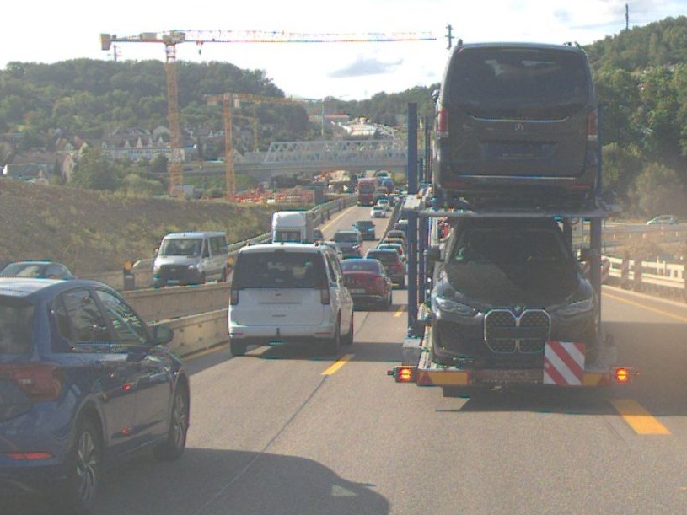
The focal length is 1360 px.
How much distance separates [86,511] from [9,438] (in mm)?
953

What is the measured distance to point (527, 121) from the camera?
1458 cm

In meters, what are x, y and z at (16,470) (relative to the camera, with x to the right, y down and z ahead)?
(-1.81, 1.14, 7.91)

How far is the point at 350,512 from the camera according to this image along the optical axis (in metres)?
8.67

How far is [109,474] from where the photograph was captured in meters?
9.73

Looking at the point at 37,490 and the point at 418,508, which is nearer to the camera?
the point at 37,490

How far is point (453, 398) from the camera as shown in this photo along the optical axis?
15.2 metres

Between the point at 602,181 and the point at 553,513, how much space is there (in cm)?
948

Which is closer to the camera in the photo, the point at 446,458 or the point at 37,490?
the point at 37,490

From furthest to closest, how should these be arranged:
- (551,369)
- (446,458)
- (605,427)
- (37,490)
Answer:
(551,369), (605,427), (446,458), (37,490)

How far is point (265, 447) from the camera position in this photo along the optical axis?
1186 centimetres

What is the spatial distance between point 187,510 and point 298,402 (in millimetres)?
6587

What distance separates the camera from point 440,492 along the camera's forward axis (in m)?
9.28

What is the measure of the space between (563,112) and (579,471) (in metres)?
5.52

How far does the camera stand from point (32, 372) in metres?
7.84

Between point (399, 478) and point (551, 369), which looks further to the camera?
point (551, 369)

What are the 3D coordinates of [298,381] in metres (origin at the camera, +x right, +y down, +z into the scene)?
(-0.58, 1.57, 18.38)

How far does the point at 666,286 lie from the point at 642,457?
37798 millimetres

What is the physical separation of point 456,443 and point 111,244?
235 ft

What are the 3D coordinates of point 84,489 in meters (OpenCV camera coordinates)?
(-1.52, 1.31, 8.30)

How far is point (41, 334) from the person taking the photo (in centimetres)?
833

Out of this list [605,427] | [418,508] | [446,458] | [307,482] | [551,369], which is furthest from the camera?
[551,369]

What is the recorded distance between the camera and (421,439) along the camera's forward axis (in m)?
12.0
